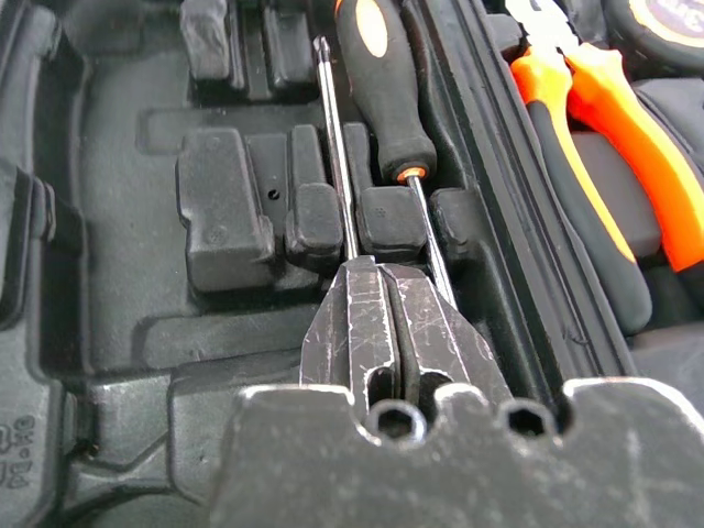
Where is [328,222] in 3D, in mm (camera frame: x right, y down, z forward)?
(-6, -10, 117)

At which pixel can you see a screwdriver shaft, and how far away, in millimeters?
(333, 143), 131 millimeters

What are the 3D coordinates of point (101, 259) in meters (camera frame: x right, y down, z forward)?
(-0.069, 0.000, 0.122)

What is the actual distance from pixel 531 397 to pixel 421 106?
93 mm

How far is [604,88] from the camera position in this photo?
0.149m

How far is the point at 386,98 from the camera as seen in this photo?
0.138 metres

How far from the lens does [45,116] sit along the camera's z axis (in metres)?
0.126

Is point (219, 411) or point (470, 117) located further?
point (470, 117)

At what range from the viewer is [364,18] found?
147 mm

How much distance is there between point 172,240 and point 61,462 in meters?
0.061

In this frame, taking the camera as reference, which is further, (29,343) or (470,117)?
(470,117)

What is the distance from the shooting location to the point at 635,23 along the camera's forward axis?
167 mm

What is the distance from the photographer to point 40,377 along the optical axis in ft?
0.307

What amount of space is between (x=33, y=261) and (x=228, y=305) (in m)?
0.046

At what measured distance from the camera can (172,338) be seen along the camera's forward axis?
116 mm

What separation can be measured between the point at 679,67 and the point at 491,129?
9.2 centimetres

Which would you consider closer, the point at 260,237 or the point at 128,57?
the point at 260,237

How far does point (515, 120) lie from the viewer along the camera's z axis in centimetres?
13.5
